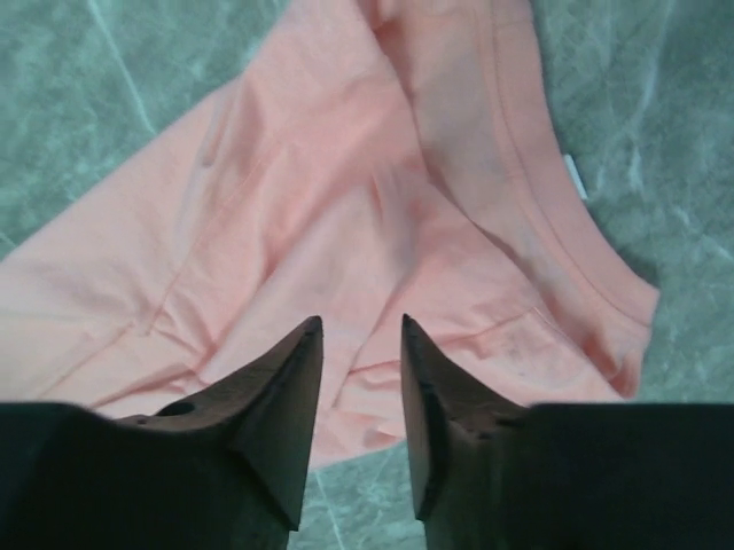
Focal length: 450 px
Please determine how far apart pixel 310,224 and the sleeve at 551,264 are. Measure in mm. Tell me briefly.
The straight-line distance between pixel 310,224 and the sleeve at 551,264 is 135 mm.
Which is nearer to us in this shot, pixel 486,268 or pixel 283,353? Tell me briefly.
Looking at pixel 486,268 and pixel 283,353, the camera sits closer to pixel 283,353.
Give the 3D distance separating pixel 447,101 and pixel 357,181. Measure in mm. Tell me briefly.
The straight-line distance between pixel 447,101 and pixel 357,181 is 62 mm.
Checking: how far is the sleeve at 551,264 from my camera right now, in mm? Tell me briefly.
The sleeve at 551,264 lies at roughly 241 mm from the camera.
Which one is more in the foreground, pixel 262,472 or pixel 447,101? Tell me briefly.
Comparing pixel 262,472 and pixel 447,101, the smaller distance from the camera belongs to pixel 262,472.
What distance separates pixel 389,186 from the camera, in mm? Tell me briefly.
The distance from the camera to pixel 389,186 is 241 mm.
